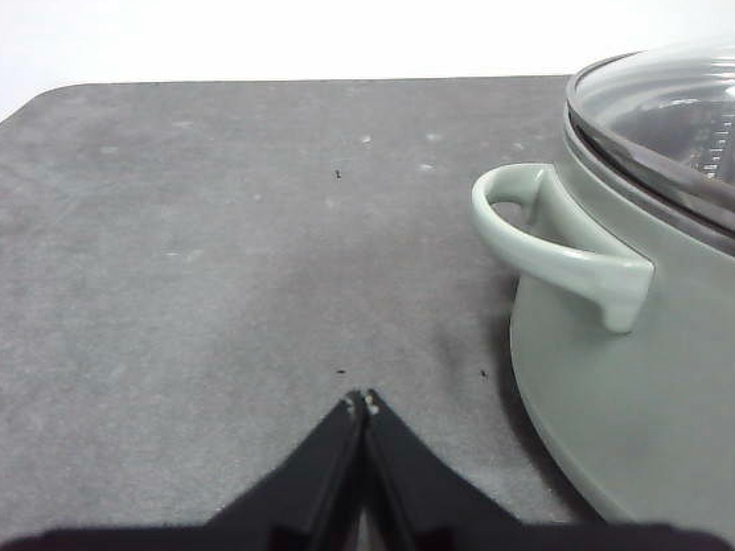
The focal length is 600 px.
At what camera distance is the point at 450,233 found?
425 mm

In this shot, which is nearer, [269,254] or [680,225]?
[680,225]

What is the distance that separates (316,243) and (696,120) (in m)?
0.234

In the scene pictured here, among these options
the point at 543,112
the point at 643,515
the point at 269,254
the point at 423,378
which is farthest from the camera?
the point at 543,112

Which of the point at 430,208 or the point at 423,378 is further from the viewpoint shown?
the point at 430,208

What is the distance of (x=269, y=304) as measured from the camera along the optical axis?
355 mm

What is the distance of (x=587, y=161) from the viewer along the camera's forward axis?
197 mm

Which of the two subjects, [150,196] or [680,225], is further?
[150,196]

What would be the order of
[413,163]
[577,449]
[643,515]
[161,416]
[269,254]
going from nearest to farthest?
[643,515] → [577,449] → [161,416] → [269,254] → [413,163]

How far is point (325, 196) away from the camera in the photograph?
47.4 centimetres

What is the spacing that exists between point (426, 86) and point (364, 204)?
0.304 metres

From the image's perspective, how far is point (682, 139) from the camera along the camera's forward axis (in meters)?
0.278

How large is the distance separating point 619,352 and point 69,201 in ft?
1.396

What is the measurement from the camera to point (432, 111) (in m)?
0.637

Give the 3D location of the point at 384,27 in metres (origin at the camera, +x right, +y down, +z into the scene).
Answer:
(0.019, -0.288, 0.704)

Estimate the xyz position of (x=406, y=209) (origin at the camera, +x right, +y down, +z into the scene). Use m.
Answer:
(0.029, -0.050, 0.454)

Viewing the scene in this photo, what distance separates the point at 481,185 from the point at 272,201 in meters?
0.284

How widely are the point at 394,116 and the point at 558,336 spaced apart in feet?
1.472

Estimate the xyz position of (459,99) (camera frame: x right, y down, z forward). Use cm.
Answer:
(10.1, -19.3, 66.5)

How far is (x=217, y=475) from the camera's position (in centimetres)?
25.4

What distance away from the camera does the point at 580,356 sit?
20.2 cm

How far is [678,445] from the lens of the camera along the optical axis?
0.174m

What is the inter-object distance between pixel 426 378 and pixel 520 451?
0.059 meters
